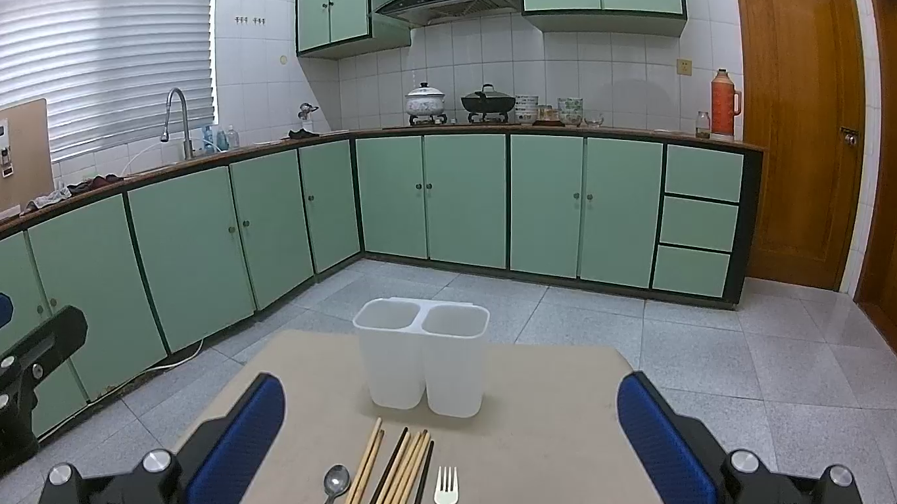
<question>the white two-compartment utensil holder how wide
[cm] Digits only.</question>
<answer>14.1</answer>
